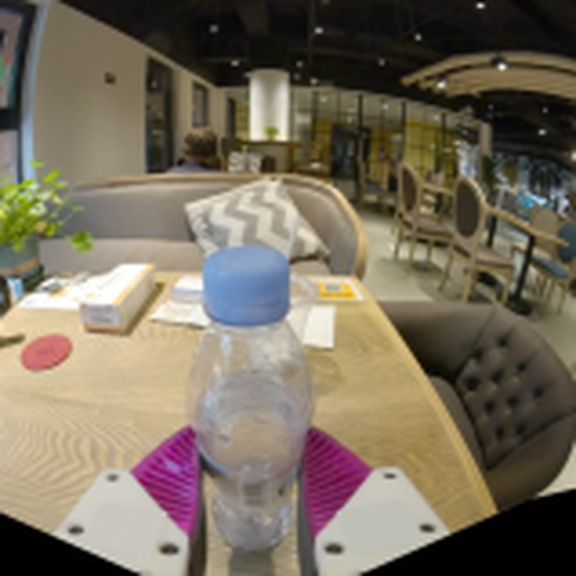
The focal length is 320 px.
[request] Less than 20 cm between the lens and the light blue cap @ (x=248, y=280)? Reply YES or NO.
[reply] YES
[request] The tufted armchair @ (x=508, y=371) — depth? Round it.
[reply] 59 cm
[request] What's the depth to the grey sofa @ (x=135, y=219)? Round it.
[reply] 145 cm
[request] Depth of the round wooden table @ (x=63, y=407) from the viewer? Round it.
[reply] 27 cm
